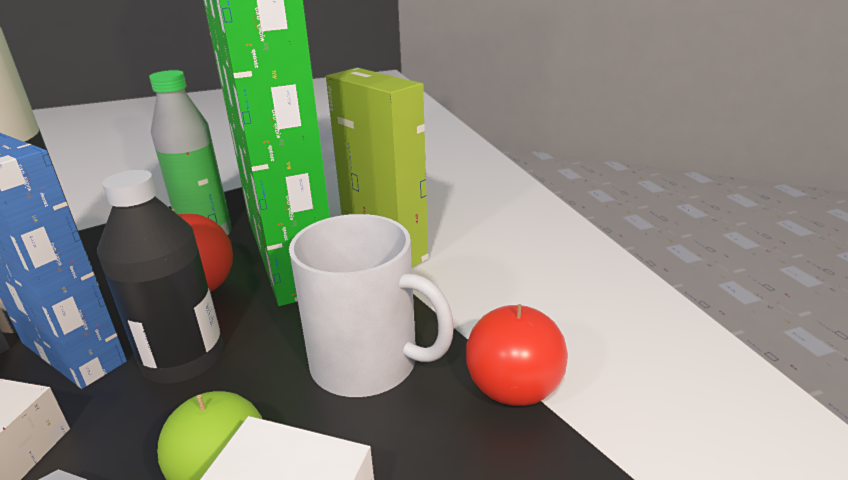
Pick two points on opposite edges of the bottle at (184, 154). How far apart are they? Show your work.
Physical size ≈ 5.2 cm
Opposite edges: (159, 161), (213, 148)
Size in pixels = √((213 - 159)² + (161 - 148)²) = 56 px
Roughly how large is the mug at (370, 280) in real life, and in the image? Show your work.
Physical size ≈ 12.9 cm
Opposite edges: (359, 214), (388, 389)
Size in pixels = √((388 - 359)² + (389 - 214)²) = 177 px
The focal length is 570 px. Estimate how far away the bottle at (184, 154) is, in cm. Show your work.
Distance from the camera = focal length × physical size / size in pixels = 570 × 5.2 / 56 = 52.9 cm
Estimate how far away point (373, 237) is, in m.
0.433
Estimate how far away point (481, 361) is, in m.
0.374
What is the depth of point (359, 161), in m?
0.525
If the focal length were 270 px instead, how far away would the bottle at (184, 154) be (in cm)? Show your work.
Distance from the camera = focal length × physical size / size in pixels = 270 × 5.2 / 56 = 25.1 cm
